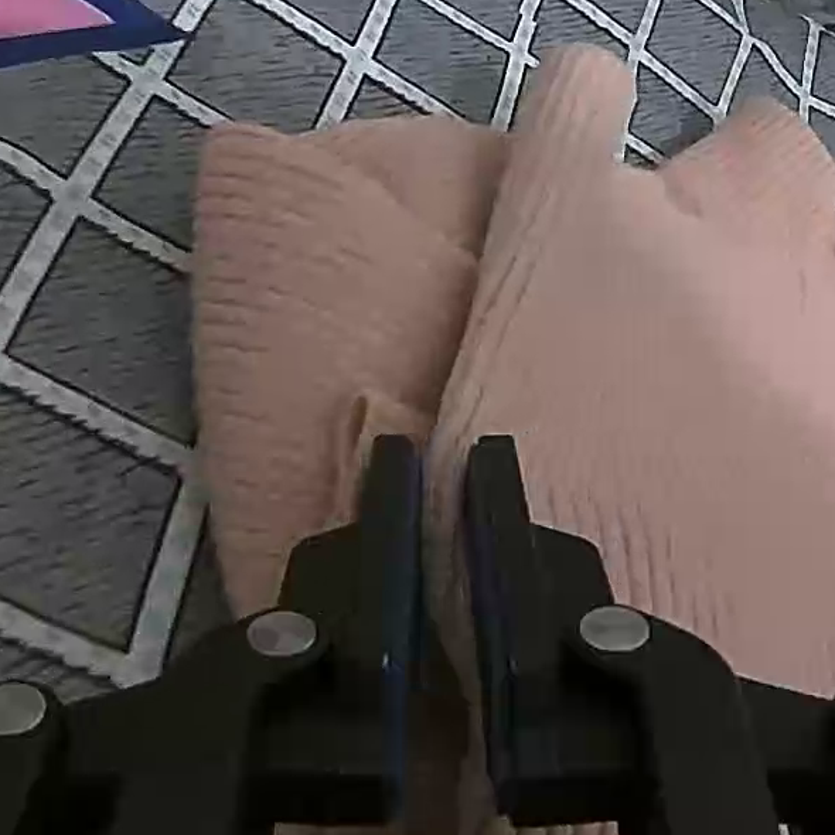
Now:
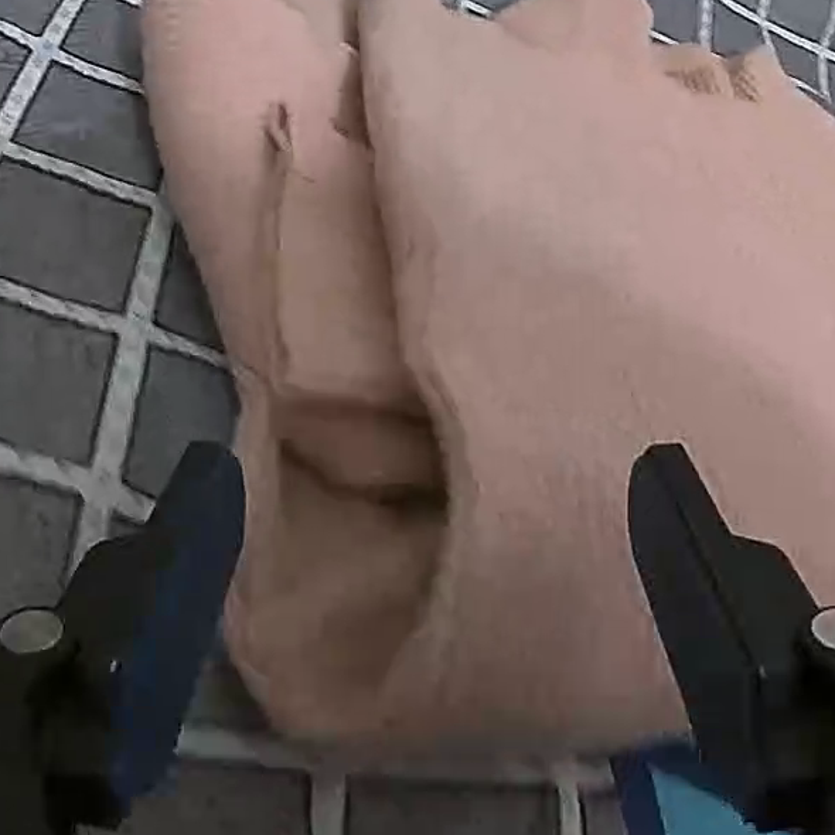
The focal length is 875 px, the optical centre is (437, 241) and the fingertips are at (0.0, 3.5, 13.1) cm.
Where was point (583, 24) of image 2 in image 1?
[752, 184]
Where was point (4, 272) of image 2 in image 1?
out of view
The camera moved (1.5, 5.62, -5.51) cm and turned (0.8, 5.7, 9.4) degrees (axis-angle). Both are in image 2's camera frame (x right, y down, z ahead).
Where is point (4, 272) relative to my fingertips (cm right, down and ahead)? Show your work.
Same point in image 1: out of view, so can't triangulate
Depth ≈ 15.5 cm
Right of the camera ≈ -8.4 cm
Down from the camera ≈ 0.6 cm
From the fingertips = (right, down, depth) − fingertips = (-8.4, 0.6, 15.5) − (0.0, 3.5, 13.1) = (-8.4, -2.9, 2.4) cm
If I closed now, would that point be between the fingertips? no
